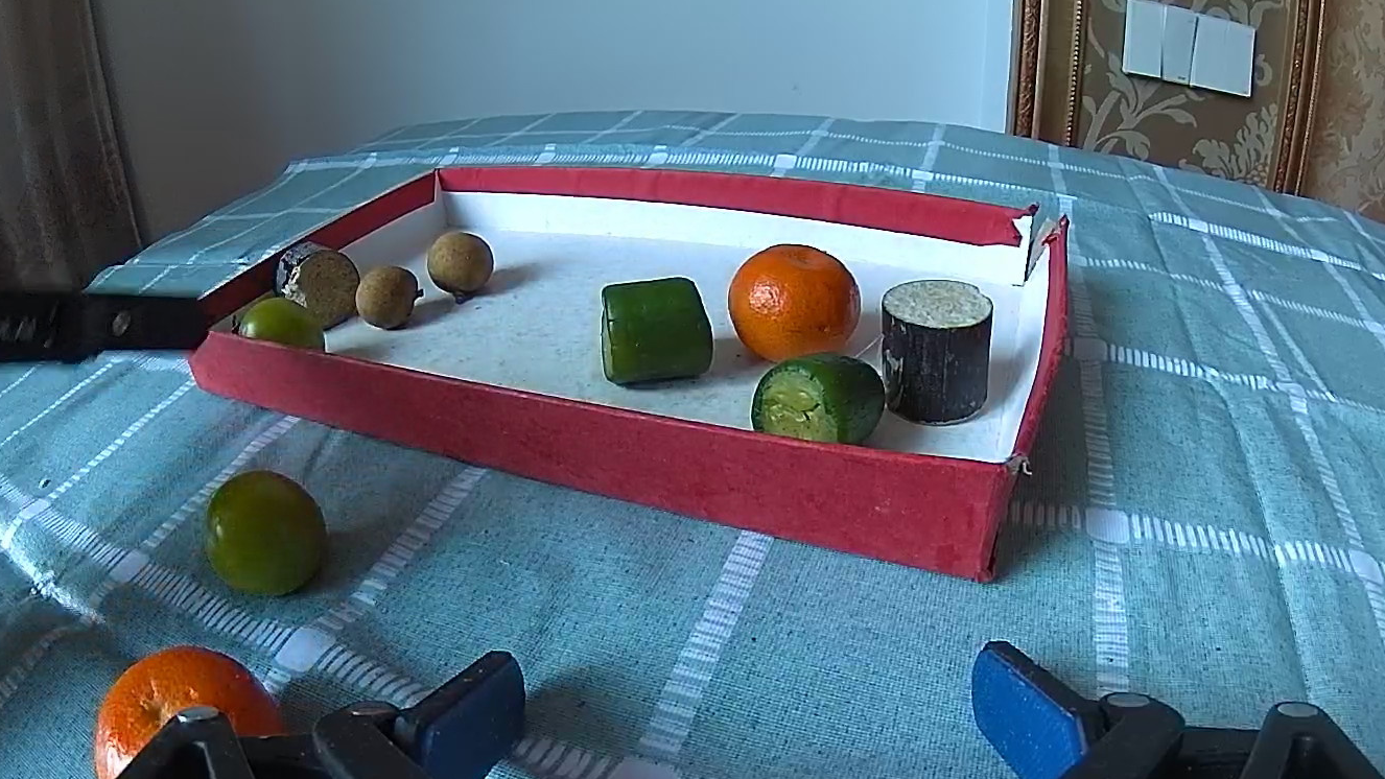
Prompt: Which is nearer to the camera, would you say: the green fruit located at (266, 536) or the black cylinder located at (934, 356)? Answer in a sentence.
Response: For the green fruit located at (266, 536) versus the black cylinder located at (934, 356), closer to the camera is the green fruit.

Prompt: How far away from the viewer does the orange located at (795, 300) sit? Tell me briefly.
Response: The depth of the orange located at (795, 300) is 245 mm.

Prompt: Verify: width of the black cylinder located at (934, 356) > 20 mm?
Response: yep

